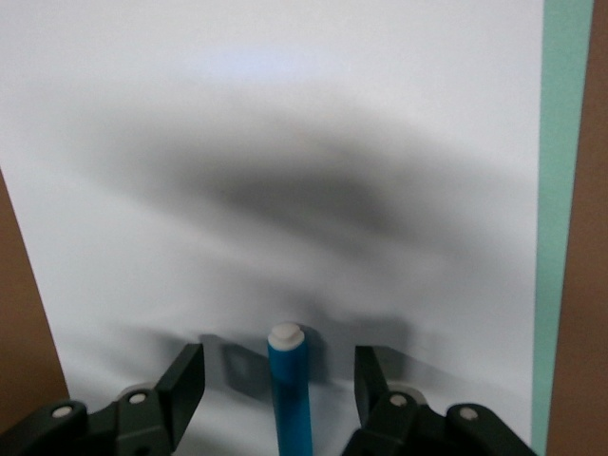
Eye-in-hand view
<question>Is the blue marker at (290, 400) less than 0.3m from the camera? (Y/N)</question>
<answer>Y</answer>
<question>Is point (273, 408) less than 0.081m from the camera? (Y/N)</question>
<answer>N</answer>
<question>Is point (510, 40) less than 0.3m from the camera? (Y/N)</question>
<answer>Y</answer>
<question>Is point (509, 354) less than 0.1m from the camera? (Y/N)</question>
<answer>N</answer>
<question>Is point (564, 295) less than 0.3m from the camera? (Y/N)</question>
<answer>Y</answer>
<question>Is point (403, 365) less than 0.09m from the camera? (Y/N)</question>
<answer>N</answer>
